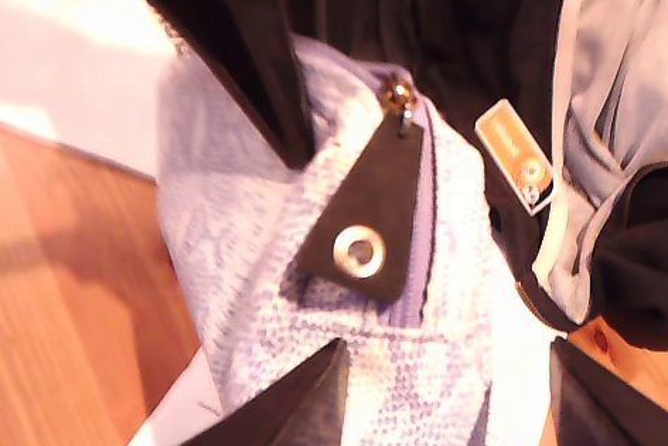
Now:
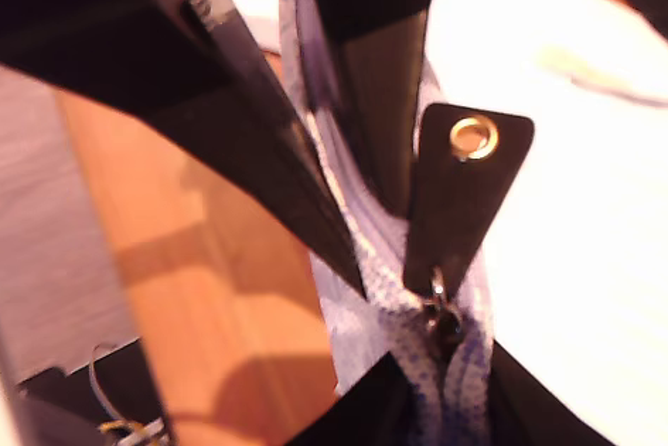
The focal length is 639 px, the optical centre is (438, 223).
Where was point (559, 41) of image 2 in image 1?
hidden
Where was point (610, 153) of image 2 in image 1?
hidden
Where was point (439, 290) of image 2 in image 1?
moved
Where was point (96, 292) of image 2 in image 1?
out of view
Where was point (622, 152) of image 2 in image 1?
hidden
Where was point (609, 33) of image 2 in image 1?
hidden
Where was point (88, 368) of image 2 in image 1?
out of view
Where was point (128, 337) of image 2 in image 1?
out of view
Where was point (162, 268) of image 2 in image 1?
out of view
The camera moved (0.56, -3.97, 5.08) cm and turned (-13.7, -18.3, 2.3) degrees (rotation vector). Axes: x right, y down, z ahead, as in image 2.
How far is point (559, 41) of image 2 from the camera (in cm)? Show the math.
Same point in image 1: hidden, so can't triangulate
Depth ≈ 41.2 cm
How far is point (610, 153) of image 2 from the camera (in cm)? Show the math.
Same point in image 1: hidden, so can't triangulate
Depth ≈ 38.4 cm
